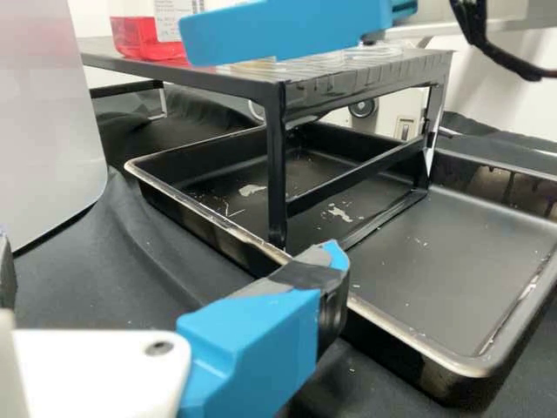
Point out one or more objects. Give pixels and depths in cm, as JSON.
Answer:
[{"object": "tray", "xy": [487, 287], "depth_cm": 28.9}]

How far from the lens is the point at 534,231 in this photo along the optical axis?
356 millimetres

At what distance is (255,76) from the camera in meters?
0.247

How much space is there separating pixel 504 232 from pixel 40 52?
428 mm

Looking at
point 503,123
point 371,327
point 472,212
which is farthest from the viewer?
point 503,123

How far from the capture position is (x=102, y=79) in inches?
29.11

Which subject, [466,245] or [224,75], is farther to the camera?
[466,245]

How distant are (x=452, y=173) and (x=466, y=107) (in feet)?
1.105

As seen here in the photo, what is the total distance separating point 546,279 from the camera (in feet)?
0.750

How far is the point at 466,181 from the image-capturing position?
0.406 metres

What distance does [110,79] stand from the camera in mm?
744

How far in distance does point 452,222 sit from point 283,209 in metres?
0.195

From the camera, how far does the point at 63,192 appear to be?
371mm

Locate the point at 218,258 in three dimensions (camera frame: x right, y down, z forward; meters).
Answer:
(-0.048, 0.040, 0.326)

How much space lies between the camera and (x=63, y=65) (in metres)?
0.348

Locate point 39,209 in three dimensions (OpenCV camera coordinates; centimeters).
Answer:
(-21.1, -0.1, 35.1)

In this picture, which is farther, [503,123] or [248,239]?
[503,123]

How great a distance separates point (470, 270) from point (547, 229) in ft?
0.365
